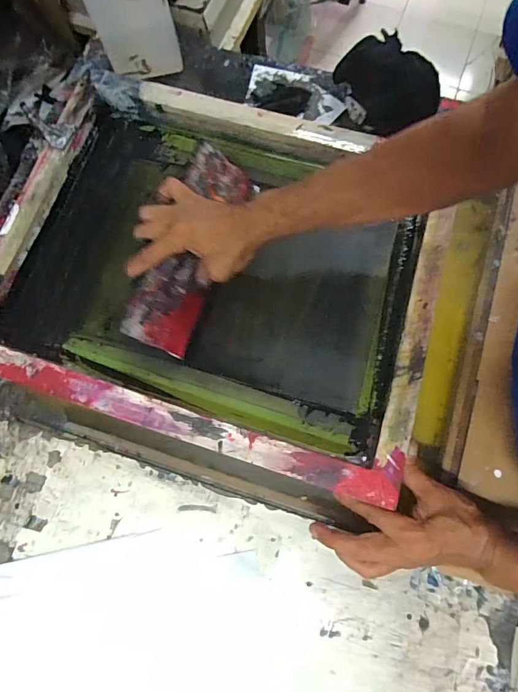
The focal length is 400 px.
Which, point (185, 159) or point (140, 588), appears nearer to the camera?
point (140, 588)

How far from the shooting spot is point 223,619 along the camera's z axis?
43.3 centimetres

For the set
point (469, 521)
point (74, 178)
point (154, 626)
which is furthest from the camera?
point (74, 178)

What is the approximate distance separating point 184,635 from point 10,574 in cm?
18.8

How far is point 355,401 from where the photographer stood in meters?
0.453

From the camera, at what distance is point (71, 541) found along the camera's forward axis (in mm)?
446

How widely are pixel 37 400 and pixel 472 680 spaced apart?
0.533 meters

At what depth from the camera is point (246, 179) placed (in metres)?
0.500

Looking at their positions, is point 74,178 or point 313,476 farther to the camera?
point 74,178

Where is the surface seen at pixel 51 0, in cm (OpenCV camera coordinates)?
(-32.8, -54.7, 61.5)

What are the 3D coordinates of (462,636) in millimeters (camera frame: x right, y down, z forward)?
(203, 285, 414)

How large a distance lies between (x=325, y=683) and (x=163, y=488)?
0.804ft

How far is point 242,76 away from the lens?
554 mm

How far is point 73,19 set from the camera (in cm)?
65.2

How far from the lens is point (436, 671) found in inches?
16.20

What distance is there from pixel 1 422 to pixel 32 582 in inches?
6.68

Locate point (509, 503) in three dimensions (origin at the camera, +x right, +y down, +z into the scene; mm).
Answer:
(268, 166, 435)

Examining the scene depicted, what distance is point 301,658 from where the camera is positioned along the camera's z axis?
1.375 ft

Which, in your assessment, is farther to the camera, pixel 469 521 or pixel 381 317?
pixel 381 317

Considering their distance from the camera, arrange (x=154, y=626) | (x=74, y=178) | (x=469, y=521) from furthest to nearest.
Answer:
(x=74, y=178), (x=154, y=626), (x=469, y=521)

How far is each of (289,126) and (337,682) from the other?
23.73 inches

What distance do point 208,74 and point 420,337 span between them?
469mm

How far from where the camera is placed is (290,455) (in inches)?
16.08
